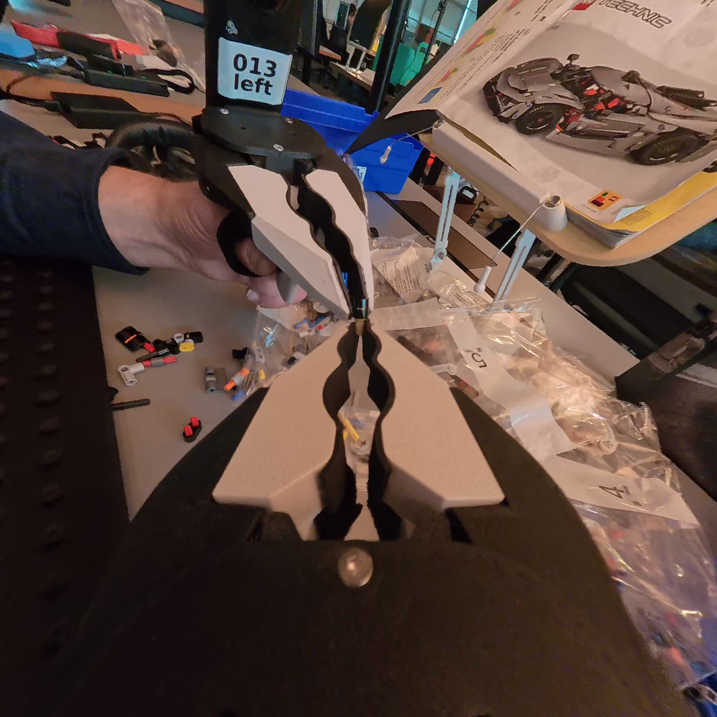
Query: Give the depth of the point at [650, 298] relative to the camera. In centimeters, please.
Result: 99.7
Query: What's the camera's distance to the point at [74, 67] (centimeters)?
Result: 51.5
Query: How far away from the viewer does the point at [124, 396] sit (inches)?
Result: 9.0
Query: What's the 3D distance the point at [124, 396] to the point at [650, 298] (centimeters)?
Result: 139.8
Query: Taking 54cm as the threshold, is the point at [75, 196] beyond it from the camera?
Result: no
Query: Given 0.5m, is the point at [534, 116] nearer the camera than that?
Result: yes
